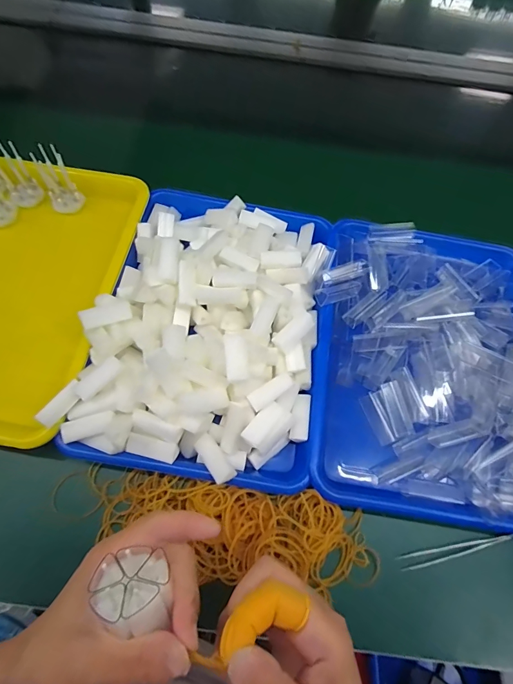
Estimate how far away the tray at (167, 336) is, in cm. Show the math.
Opposite edges: (194, 194), (143, 469)
Real size ≈ 29.6 cm
Size in the image = √((194 - 143)² + (469 - 194)²) = 280 px
Focal length ≈ 380 px
Depth = focal length · real size / size in the image = 380 · 29.6 / 280 = 40.2 cm
